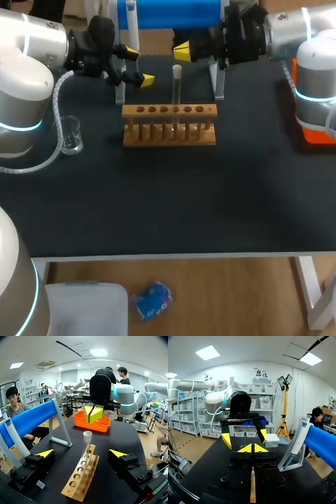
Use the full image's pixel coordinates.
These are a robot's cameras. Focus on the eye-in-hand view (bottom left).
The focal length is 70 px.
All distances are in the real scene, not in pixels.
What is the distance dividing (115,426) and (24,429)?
65.2 cm

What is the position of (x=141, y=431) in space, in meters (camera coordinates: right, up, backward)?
(1.828, -0.334, -1.831)

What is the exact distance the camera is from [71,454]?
0.359 metres

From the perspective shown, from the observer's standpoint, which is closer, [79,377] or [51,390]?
[51,390]

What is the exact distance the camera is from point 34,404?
378.6 cm

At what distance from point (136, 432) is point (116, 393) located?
451 mm

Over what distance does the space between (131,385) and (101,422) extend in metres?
5.098

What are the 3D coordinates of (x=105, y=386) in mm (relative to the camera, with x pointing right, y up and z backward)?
(65, 100, -197)

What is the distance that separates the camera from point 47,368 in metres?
3.542

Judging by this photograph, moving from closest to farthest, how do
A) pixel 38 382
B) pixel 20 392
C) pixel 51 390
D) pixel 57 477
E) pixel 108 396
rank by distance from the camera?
pixel 108 396 → pixel 57 477 → pixel 51 390 → pixel 20 392 → pixel 38 382

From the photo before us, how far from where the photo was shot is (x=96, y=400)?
8.63 inches

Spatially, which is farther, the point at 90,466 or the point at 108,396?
the point at 90,466

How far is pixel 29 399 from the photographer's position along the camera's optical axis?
11.052ft

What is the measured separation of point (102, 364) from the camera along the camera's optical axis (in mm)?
3296

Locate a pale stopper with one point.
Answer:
(87,436)

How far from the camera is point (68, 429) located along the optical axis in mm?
574

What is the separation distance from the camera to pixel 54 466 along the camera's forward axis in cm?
28.4

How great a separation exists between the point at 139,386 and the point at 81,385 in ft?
15.270
